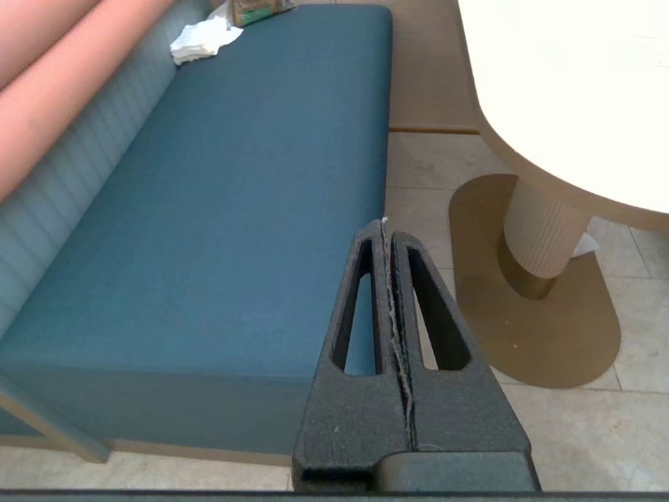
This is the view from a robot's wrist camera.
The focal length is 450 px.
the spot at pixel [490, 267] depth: 1.266 metres
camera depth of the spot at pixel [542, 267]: 1.119 metres
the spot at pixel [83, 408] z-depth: 0.729 metres
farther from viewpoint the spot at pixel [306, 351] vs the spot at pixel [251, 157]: the spot at pixel [251, 157]
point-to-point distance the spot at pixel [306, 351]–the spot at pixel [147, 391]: 0.240 metres
